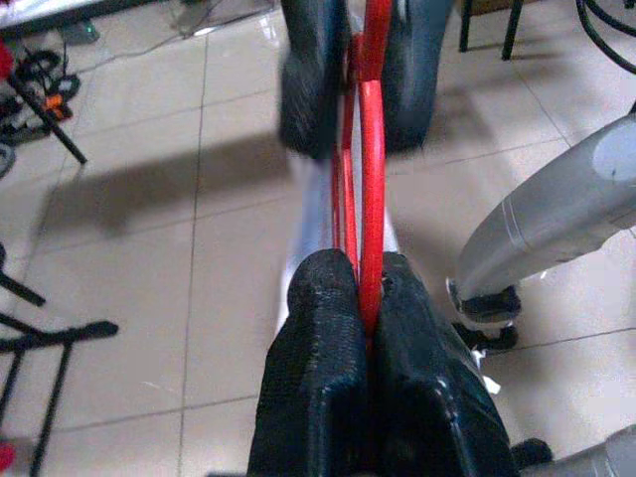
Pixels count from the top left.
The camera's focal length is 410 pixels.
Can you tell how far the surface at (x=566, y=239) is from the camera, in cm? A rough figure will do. 42
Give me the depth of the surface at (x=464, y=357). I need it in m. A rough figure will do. 0.06
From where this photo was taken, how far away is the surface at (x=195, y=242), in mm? 1154
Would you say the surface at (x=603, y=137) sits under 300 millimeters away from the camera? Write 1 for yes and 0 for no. 0
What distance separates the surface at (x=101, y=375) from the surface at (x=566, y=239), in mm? 1030
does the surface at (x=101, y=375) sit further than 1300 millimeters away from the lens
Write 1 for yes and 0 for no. 0
